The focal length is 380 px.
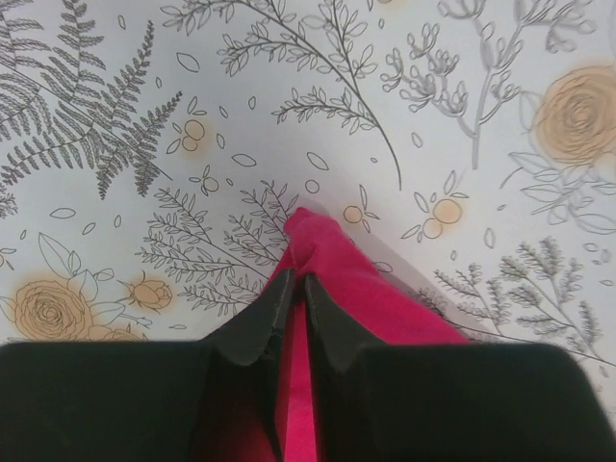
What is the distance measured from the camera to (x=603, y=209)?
166mm

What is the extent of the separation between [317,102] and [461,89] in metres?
0.059

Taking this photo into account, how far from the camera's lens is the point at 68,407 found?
0.098 feet

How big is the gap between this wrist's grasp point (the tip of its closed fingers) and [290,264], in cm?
2.6

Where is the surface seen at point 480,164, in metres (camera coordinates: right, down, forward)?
(0.078, -0.030, 0.162)

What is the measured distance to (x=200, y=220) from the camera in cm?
17.5

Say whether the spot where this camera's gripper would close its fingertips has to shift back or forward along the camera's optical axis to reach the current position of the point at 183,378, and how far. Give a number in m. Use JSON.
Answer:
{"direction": "back", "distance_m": 0.114}

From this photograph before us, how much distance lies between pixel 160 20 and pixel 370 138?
9.7 cm

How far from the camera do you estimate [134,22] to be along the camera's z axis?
149mm

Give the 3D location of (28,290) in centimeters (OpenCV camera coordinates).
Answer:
(-13.8, 2.8, 19.0)

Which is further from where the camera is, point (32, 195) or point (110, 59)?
point (32, 195)

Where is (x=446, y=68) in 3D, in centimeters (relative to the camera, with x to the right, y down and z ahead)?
(5.9, -6.7, 15.0)

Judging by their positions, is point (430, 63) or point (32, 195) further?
point (32, 195)

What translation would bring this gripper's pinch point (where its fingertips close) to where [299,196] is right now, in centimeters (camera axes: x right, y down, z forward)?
(0.1, -3.5, 2.0)

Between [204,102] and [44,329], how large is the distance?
147 millimetres

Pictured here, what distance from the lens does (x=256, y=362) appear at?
0.062 meters

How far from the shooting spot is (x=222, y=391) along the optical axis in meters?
0.045

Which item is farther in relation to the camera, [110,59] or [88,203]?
[88,203]

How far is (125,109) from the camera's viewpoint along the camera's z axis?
0.524 feet

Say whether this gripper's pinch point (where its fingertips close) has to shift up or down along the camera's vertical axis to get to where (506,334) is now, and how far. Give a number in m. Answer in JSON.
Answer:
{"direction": "down", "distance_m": 0.032}

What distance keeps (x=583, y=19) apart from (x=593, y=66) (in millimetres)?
18

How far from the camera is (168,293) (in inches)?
7.37

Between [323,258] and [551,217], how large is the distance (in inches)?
4.10

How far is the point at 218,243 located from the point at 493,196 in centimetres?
12.6

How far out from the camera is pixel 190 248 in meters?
0.179
